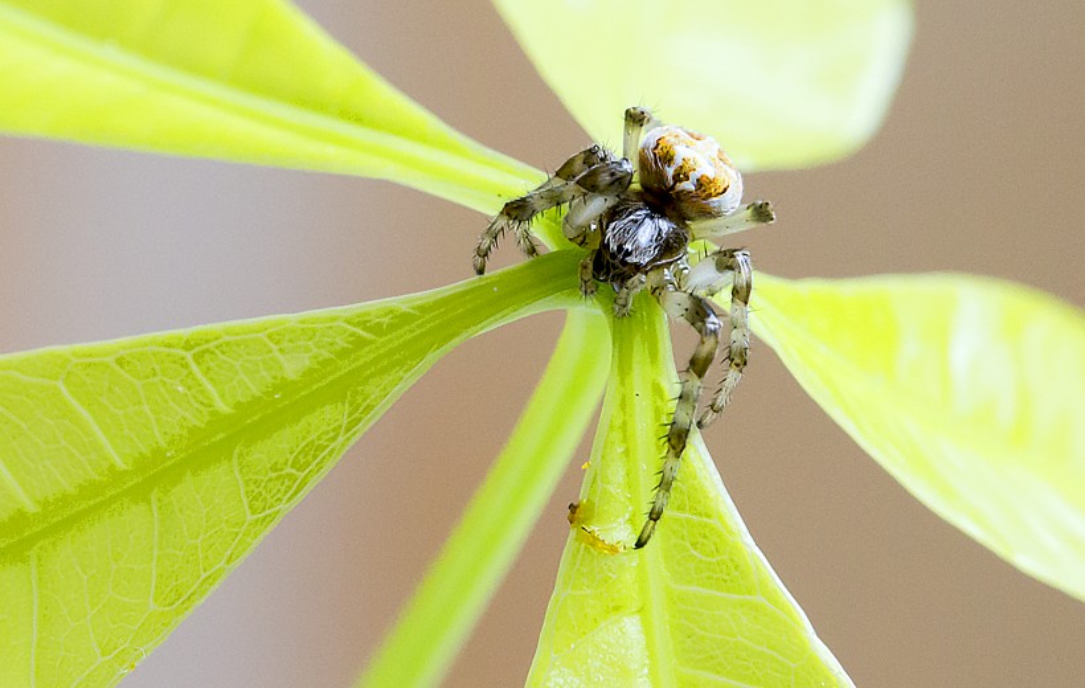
> Could you tell me the width of the spider located at <652, 250>? Round it. Don't use digits.
one centimetre
